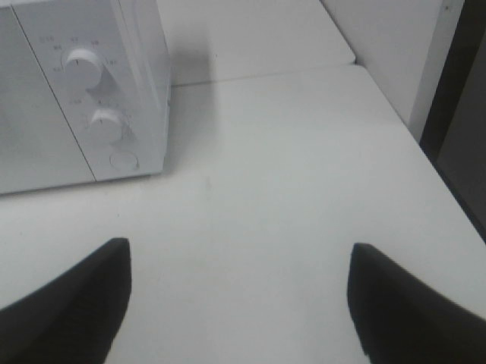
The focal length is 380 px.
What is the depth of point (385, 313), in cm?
9.8
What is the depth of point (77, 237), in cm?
46.4
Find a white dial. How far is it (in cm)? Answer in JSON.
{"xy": [108, 123], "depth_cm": 42.9}
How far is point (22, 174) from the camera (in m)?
0.480
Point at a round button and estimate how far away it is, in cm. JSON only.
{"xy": [83, 66], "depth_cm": 37.8}
